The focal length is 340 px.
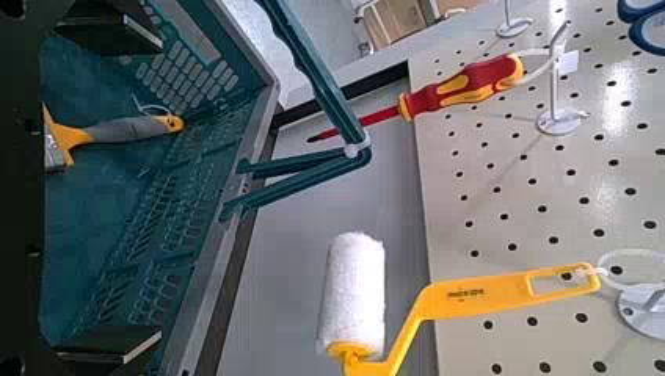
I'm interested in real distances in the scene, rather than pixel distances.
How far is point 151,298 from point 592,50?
18.08 inches

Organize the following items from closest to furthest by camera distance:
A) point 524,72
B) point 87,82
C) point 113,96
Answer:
point 87,82, point 113,96, point 524,72

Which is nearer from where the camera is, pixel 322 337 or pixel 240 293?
pixel 322 337

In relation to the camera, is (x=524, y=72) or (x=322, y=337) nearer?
(x=322, y=337)

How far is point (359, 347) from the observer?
195 mm

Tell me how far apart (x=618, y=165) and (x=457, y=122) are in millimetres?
151

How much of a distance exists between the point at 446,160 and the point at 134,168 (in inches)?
12.95

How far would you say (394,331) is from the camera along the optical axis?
30.6 centimetres

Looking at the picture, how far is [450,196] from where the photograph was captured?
32.4 centimetres

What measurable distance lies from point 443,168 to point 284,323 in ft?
0.79

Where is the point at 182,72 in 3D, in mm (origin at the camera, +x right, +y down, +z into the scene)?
(-158, -123, 353)

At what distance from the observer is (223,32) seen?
32.0 cm

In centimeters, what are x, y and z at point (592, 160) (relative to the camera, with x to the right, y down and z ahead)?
(21.2, -2.5, 27.6)

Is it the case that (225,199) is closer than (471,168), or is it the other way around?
(225,199)

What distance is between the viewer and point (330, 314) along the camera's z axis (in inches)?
8.08

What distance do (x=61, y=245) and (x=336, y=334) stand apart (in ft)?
0.81

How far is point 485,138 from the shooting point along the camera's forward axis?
34.4 cm

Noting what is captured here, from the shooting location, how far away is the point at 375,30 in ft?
14.57

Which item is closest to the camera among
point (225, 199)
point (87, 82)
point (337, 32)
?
point (225, 199)

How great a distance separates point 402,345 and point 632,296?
0.497ft

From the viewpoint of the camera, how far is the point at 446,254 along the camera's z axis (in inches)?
11.57

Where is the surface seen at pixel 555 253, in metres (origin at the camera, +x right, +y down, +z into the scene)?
(0.165, 0.047, 0.251)

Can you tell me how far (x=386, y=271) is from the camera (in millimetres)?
346
